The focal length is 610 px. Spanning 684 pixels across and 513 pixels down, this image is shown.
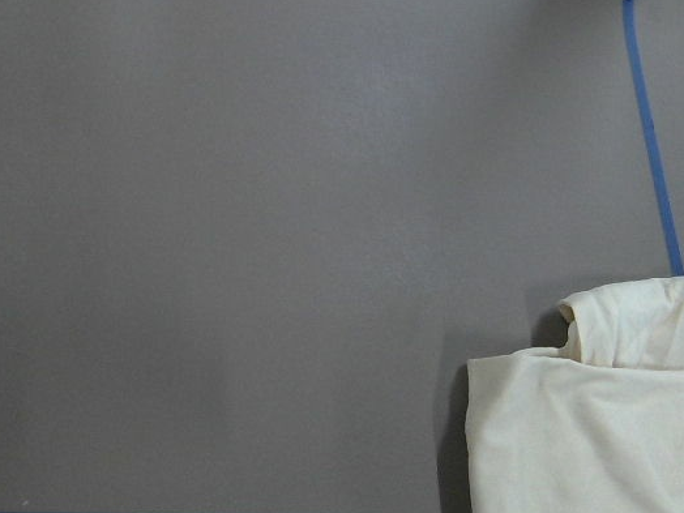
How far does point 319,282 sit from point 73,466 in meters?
0.124

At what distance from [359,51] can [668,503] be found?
0.906ft

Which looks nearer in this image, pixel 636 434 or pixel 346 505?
pixel 346 505

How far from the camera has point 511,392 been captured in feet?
0.921

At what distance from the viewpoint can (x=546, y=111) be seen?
14.44 inches

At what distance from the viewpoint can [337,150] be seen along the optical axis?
0.304 m

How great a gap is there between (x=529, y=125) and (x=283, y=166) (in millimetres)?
156

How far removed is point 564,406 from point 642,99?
0.224m

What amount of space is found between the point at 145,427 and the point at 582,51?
347 mm

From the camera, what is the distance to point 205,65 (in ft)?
0.961

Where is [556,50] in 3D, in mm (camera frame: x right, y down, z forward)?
(135, -130, 389)

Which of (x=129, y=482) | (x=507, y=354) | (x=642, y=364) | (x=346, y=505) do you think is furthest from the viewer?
(x=642, y=364)

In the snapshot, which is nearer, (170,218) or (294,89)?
(170,218)

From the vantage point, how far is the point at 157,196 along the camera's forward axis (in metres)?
0.262

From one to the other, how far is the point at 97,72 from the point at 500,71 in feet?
0.741

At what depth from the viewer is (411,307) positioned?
0.289m

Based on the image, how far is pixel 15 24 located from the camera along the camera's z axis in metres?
0.265

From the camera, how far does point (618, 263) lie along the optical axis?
0.346m

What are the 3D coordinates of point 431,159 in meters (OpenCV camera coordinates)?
(0.047, -0.051, 0.323)

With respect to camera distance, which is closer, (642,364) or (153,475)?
(153,475)

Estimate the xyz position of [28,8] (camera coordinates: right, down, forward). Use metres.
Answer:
(-0.141, -0.112, 0.270)

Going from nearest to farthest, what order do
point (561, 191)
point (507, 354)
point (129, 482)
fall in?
point (129, 482) → point (507, 354) → point (561, 191)

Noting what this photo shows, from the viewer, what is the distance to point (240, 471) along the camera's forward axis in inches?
9.27
